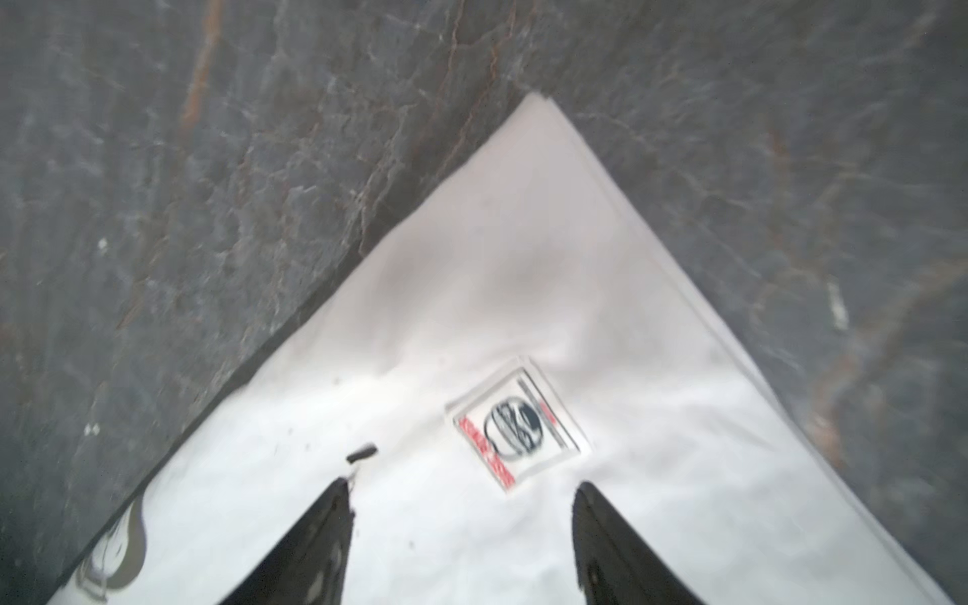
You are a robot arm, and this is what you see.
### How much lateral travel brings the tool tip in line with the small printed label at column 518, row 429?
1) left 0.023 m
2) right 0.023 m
2

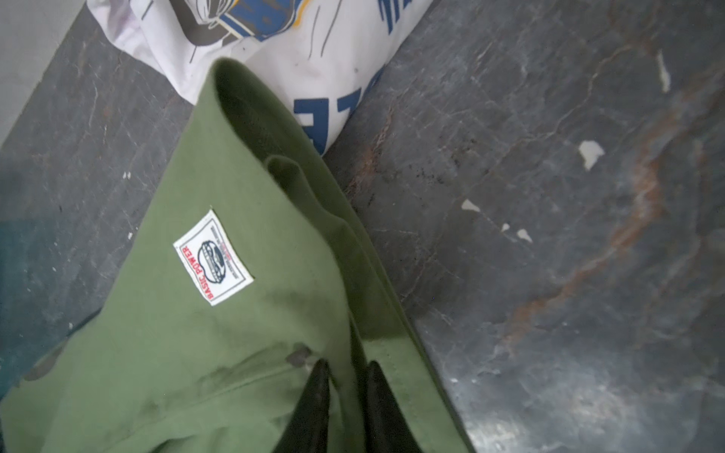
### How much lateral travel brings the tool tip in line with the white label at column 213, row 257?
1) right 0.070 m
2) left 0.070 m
2

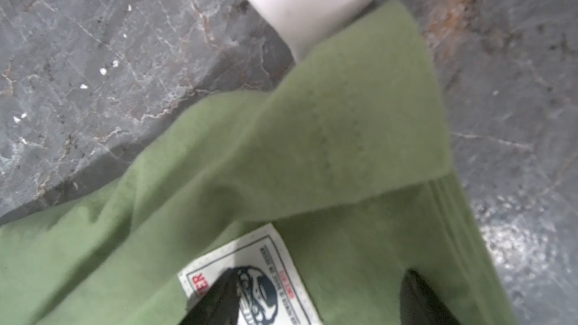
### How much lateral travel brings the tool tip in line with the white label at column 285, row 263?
Left 0.012 m.

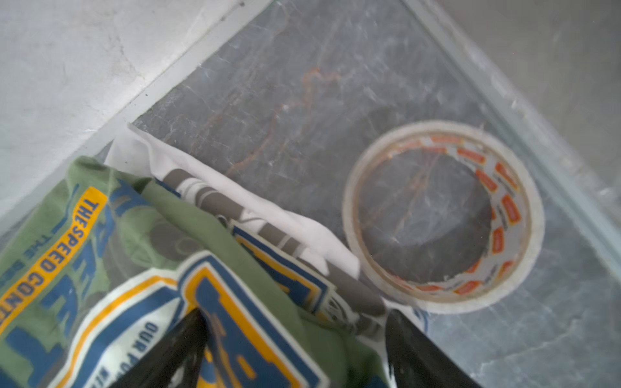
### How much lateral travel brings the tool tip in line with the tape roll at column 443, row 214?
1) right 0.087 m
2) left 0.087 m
1

